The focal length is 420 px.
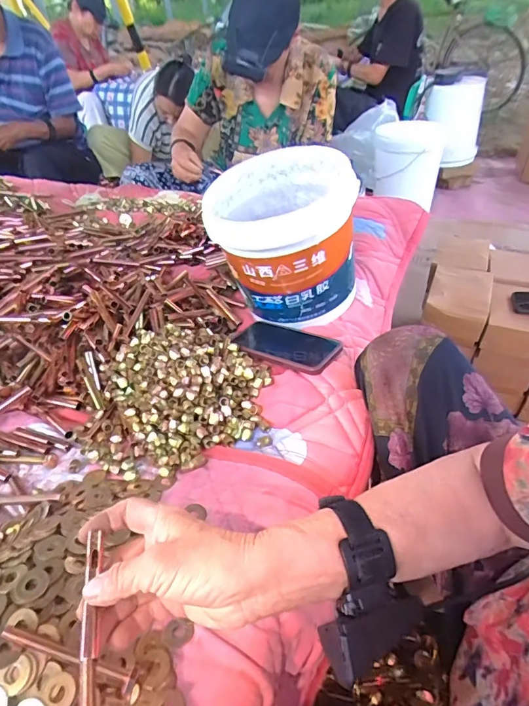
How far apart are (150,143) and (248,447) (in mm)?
2090

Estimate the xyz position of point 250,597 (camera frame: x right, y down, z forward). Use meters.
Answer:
(-0.009, 0.156, 0.267)

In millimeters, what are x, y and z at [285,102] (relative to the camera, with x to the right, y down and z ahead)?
(67, -818, 1364)

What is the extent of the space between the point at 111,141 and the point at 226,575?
2365 millimetres

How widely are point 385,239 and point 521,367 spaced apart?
467 mm

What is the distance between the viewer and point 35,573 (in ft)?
1.154

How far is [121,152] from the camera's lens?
2167mm

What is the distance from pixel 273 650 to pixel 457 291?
896 mm

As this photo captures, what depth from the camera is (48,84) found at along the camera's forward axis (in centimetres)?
174.9

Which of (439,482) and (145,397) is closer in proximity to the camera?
(439,482)

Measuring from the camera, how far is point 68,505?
43.1 cm

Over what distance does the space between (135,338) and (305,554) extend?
0.394 meters

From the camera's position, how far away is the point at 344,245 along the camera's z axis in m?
0.597

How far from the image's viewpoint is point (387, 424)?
1.561 feet

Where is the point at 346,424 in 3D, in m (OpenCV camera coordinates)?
(0.099, 0.085, 0.503)

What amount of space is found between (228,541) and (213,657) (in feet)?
0.421

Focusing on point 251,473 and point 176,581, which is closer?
point 176,581

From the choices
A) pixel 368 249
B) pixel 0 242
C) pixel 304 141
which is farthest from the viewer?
pixel 304 141

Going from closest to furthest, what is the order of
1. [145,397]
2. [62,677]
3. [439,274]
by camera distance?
1. [62,677]
2. [145,397]
3. [439,274]

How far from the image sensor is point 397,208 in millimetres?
962

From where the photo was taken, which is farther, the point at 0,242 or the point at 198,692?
the point at 0,242

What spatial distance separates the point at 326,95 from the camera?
4.434 ft

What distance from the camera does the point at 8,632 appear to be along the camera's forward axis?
310 mm
